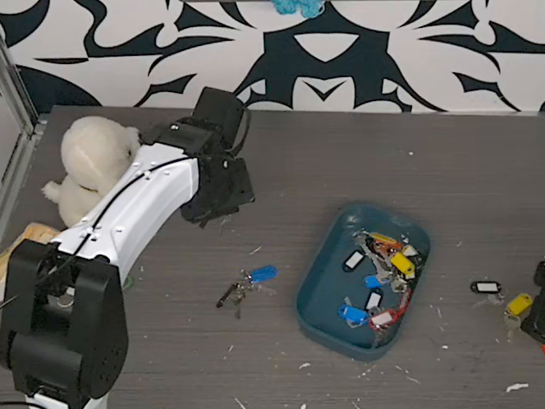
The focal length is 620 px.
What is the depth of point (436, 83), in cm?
121.6
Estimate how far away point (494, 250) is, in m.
1.02
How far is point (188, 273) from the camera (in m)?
1.00
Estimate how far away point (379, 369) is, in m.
0.91
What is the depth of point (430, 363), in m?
0.92
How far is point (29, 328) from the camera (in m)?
0.52
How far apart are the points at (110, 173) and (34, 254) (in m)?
0.40
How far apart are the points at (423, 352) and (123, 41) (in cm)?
74.2
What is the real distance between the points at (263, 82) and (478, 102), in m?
0.43
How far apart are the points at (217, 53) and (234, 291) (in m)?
0.45
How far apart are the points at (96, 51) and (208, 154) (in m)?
0.58
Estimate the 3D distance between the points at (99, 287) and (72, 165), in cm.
45.8
